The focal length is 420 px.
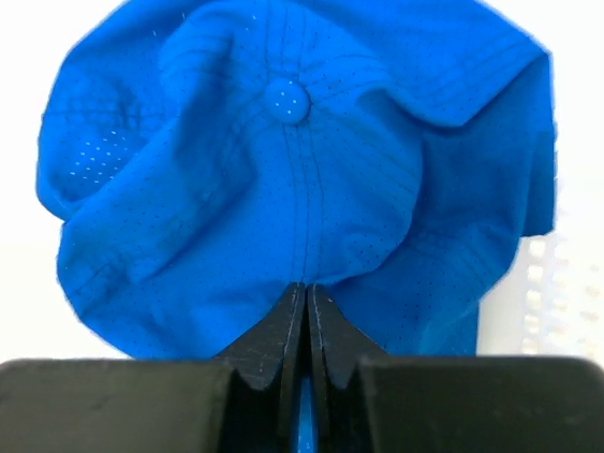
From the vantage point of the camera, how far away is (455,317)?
0.150 m

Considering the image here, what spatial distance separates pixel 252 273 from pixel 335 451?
0.320 ft

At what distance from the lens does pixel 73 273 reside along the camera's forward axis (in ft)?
0.468

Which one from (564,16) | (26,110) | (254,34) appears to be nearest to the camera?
(254,34)

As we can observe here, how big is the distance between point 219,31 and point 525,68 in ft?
0.337

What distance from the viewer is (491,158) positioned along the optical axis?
0.147 metres

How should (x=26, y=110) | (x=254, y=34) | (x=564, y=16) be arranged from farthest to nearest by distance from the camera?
(x=26, y=110)
(x=564, y=16)
(x=254, y=34)

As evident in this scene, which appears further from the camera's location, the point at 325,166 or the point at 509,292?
the point at 509,292

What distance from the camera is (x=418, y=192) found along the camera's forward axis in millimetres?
151

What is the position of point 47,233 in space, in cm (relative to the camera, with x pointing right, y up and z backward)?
(-13.7, -0.4, -22.7)

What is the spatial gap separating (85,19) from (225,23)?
117 millimetres

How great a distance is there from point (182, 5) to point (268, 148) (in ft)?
0.205

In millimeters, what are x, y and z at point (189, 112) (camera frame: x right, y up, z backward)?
(-35, 35, -131)

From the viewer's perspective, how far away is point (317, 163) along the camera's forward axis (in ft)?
0.467

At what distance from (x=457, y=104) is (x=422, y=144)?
0.057 feet

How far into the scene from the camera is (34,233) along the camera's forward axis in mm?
228

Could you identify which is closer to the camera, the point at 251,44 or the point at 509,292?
the point at 251,44

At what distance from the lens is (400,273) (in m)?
0.151

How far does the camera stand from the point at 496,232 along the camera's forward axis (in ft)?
0.485

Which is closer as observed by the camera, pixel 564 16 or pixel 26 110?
pixel 564 16

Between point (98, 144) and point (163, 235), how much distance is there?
4.7cm

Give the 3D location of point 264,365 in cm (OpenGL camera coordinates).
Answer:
(-0.7, -2.5, -7.7)

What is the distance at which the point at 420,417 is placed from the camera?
0.030 meters
